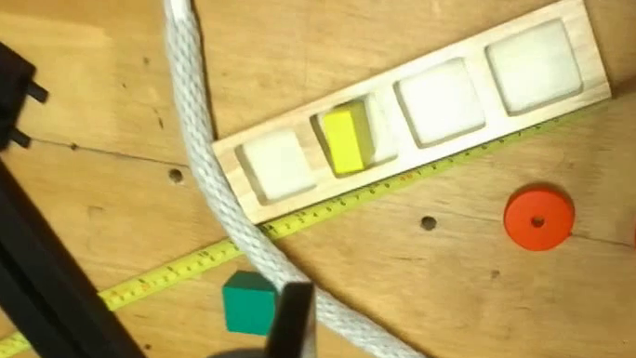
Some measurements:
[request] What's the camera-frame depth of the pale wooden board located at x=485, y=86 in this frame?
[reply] 349 mm.
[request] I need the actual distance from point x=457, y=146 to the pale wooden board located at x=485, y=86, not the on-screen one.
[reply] 35 mm.
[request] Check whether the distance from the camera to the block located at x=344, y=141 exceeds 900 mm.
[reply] No.
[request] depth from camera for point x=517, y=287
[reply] 385 mm.
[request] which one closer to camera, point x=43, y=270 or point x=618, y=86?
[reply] Point x=618, y=86.
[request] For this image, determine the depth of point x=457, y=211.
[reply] 382 mm.
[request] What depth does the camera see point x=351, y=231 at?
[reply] 407 mm.
